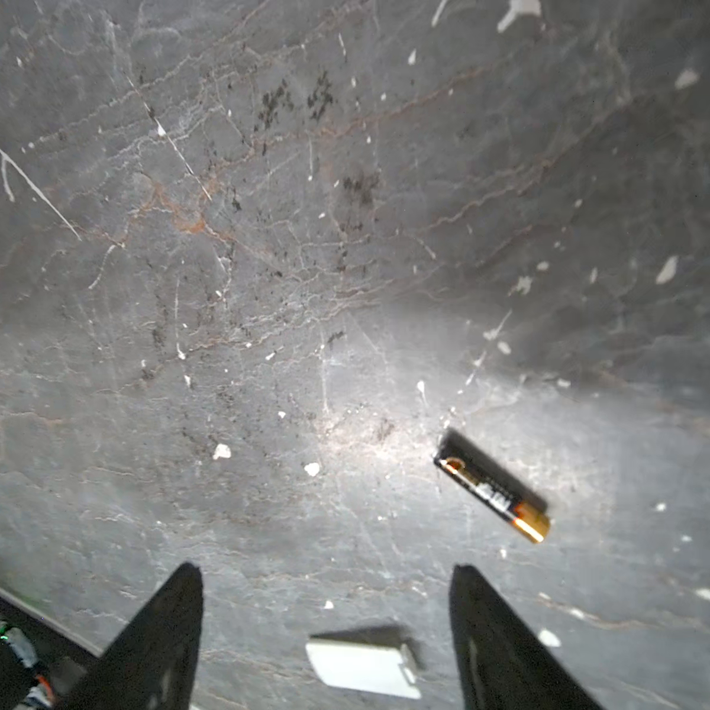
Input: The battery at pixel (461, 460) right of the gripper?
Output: Yes
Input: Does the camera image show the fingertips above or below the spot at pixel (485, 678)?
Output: In the camera image, the fingertips are above the spot at pixel (485, 678).
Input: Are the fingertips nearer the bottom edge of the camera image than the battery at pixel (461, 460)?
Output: Yes.
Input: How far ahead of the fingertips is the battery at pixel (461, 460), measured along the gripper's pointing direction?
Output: Something like 51 mm.
